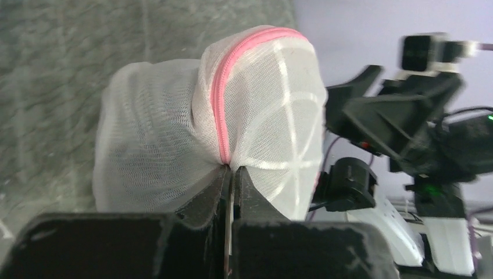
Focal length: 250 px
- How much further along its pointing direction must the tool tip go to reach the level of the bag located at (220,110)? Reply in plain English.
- I'd say 10 mm.
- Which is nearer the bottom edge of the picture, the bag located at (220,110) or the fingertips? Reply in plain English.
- The fingertips are closer to the bottom edge than the bag located at (220,110).
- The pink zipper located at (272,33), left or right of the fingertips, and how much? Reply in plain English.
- 20 mm to the right, more or less.
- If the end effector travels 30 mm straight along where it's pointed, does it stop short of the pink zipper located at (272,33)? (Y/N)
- Y
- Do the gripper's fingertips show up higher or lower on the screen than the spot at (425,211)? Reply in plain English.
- In the photo, the gripper's fingertips appear higher than the spot at (425,211).
